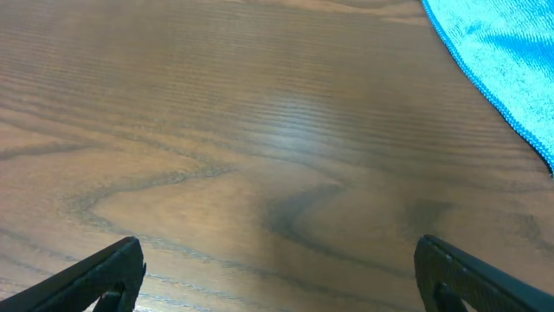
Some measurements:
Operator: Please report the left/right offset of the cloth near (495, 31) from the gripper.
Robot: 20.5 centimetres right
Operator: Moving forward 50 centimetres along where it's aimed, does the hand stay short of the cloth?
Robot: Nope
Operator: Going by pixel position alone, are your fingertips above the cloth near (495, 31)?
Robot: Nope
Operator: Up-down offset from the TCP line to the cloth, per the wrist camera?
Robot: 6.8 centimetres up
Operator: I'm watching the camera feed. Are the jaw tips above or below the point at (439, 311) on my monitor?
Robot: Above
